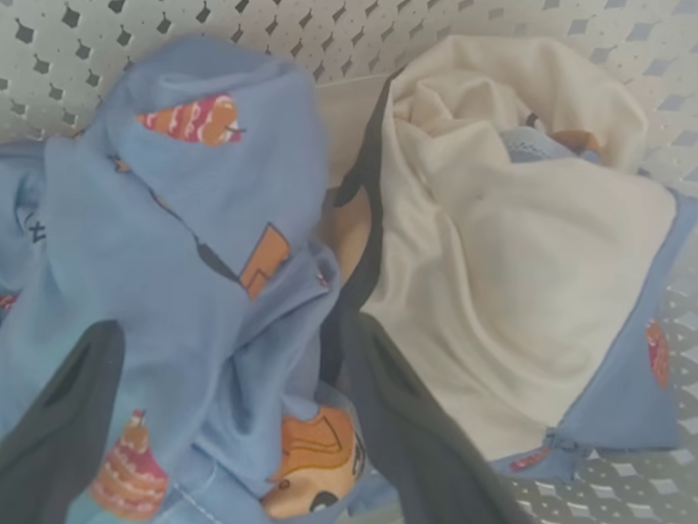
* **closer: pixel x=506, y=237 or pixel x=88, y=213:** pixel x=88, y=213
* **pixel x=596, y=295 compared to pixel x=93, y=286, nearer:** pixel x=93, y=286
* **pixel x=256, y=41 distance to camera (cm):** 16.5
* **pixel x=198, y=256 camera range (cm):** 10.5
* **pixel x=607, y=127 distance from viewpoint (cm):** 18.0
